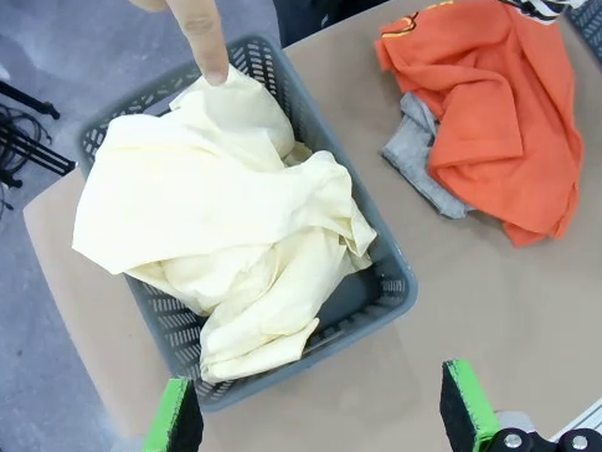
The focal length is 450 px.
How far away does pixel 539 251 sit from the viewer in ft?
1.610

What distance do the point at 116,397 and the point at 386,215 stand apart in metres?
0.387

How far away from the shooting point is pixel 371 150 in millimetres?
518

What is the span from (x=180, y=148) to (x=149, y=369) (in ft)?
0.907

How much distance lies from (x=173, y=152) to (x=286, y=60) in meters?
0.138

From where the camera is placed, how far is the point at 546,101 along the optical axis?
0.446 metres

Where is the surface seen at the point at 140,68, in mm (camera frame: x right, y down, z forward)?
(-580, -575, 1504)

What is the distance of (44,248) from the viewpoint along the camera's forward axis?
515 mm

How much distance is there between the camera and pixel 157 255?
35.7cm

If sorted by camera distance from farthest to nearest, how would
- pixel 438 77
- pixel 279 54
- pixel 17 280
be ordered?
pixel 17 280, pixel 438 77, pixel 279 54

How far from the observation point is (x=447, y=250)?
0.496 meters

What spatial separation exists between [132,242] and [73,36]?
64.21 inches

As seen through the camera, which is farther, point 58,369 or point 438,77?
point 58,369

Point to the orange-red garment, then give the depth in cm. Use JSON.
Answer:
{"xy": [494, 107], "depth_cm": 44.9}

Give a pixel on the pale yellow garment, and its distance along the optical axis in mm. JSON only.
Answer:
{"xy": [216, 224], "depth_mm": 351}

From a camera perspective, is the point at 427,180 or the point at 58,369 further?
the point at 58,369

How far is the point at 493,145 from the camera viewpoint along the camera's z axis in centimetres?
45.5

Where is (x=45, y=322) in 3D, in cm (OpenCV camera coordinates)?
(-89.4, 32.9, 137.4)

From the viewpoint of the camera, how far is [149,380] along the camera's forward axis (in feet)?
1.593
